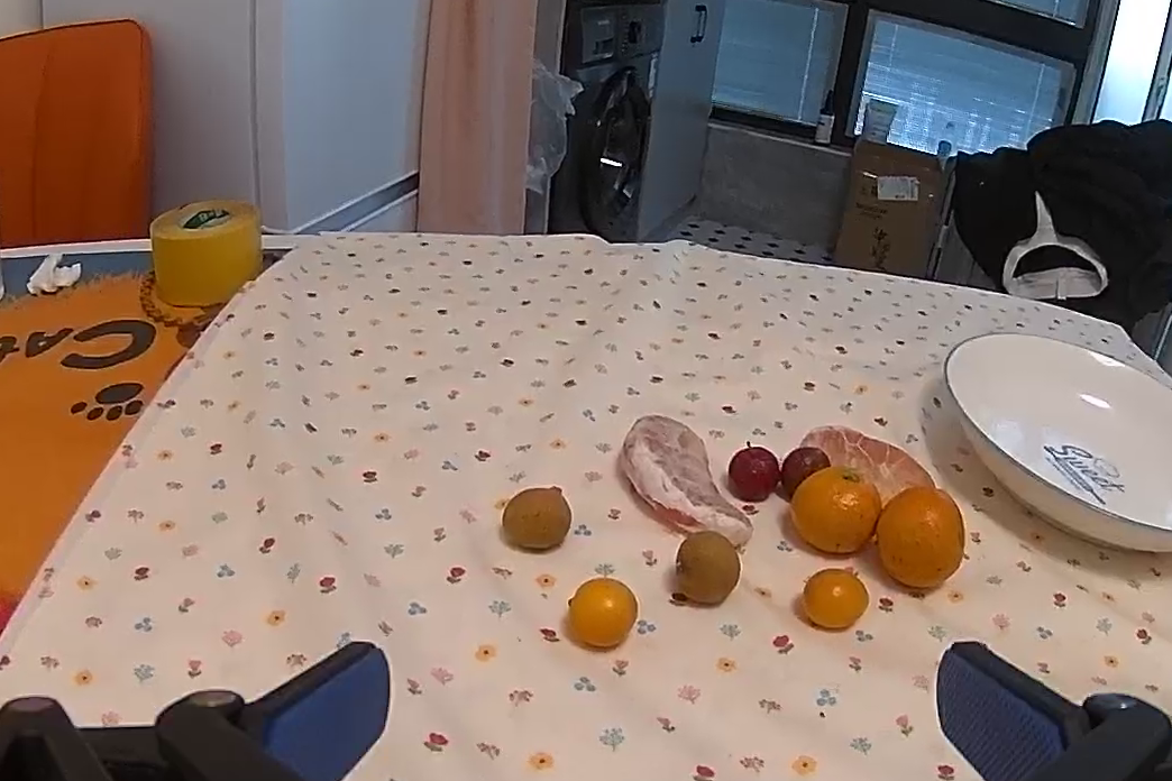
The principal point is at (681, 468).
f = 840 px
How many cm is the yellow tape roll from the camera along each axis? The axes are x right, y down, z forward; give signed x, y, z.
(-29.8, -13.3, 46.8)
